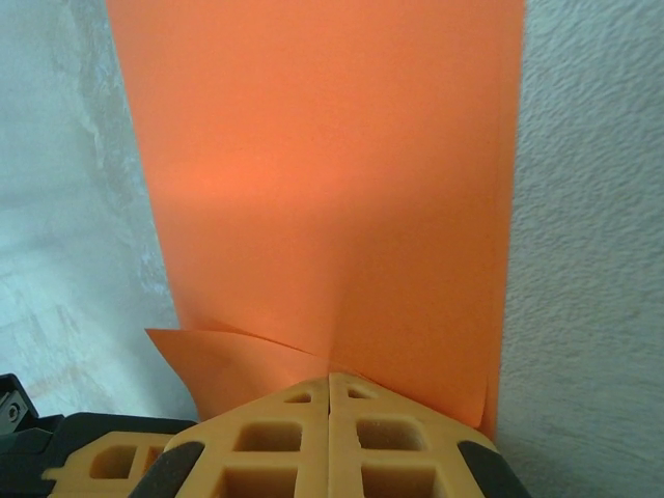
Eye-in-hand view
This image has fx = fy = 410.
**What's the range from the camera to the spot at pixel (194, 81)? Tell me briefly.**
Maybe 3.7 inches.

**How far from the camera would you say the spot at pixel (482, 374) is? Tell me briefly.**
Around 2.7 inches.

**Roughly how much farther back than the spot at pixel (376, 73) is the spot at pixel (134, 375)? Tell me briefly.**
by 4.7 inches

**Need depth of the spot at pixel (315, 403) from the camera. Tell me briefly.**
It's 3.0 inches away.

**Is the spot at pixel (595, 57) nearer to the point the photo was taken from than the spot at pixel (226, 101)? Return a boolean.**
True

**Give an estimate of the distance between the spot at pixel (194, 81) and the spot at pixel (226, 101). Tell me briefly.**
They're about 0.5 inches apart.

